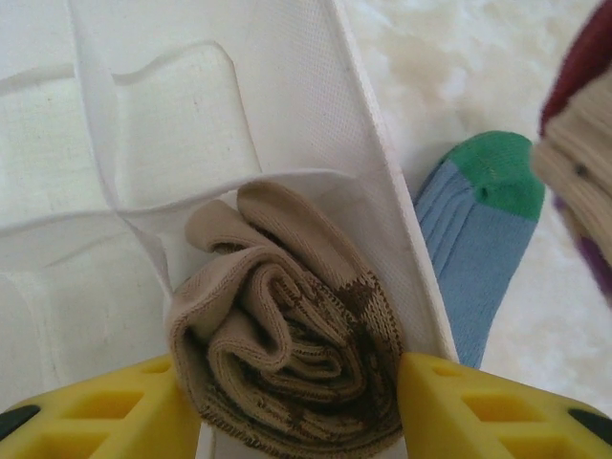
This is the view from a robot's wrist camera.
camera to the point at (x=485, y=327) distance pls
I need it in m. About 0.196 meters
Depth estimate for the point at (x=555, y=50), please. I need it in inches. About 9.9 inches
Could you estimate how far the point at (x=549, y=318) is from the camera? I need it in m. About 0.222 meters
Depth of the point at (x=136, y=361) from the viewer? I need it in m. About 0.168 meters
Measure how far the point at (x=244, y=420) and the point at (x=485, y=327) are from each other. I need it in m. About 0.161 meters
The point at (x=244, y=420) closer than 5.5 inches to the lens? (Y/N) Y
